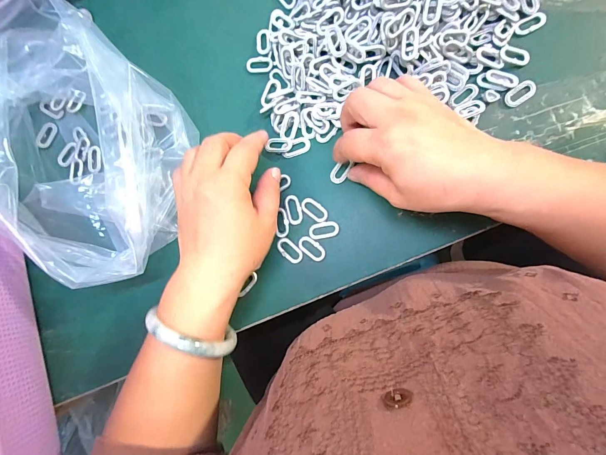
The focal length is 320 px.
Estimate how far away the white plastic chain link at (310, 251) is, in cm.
28.0
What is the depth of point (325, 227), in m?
0.278
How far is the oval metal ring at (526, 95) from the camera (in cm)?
26.9
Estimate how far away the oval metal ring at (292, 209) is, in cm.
28.5
